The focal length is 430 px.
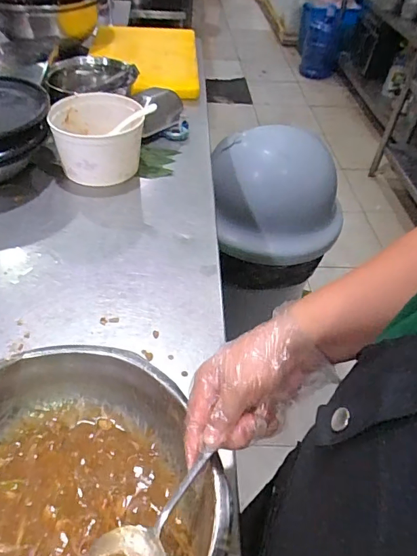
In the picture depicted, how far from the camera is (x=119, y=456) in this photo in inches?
16.94

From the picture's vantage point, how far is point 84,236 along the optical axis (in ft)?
2.28

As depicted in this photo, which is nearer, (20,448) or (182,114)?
(20,448)

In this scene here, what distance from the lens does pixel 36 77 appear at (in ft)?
3.30

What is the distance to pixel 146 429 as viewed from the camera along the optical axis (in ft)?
1.44

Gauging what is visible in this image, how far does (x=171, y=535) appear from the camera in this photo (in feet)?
1.23

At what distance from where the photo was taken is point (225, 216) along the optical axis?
1.13 metres

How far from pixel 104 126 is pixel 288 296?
0.74 metres

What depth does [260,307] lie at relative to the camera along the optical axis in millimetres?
1267

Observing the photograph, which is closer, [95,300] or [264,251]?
[95,300]

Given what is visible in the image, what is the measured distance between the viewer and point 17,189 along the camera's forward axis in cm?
77.6

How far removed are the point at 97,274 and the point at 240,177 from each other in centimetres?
61.6

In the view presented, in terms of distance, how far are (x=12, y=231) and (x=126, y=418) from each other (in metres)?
0.39

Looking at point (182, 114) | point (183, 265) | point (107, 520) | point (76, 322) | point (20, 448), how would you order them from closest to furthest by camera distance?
1. point (107, 520)
2. point (20, 448)
3. point (76, 322)
4. point (183, 265)
5. point (182, 114)

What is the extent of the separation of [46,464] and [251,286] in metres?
0.91

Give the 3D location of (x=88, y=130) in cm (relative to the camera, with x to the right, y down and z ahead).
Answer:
(-24.8, -30.4, 86.5)

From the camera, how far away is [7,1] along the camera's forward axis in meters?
1.14

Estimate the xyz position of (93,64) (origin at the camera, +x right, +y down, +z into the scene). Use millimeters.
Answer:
(-276, -512, 1008)

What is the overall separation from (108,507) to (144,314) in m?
0.25

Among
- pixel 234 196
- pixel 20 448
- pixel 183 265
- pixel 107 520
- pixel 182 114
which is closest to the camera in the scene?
pixel 107 520

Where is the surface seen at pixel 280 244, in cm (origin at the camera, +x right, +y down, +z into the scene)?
(18.7, -8.9, 116.8)

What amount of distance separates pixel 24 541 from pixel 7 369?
161mm

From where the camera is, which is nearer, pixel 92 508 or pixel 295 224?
pixel 92 508
